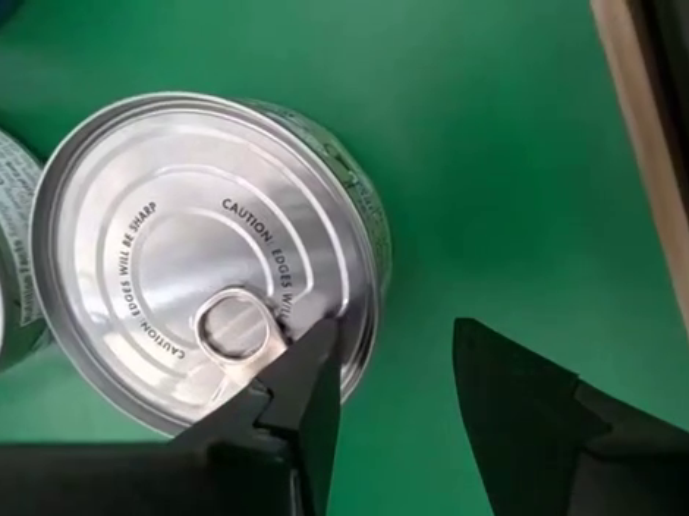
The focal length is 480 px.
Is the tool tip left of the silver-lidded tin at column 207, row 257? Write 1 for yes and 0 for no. 0
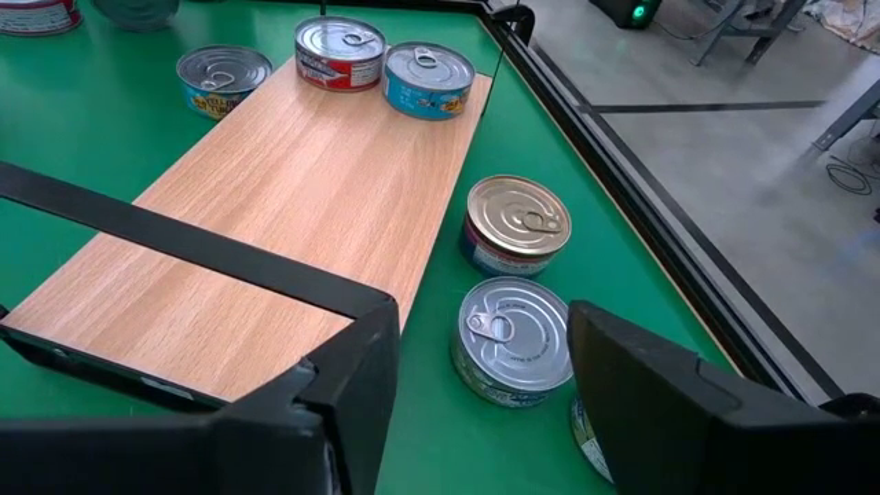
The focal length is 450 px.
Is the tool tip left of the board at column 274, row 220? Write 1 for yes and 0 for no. 0
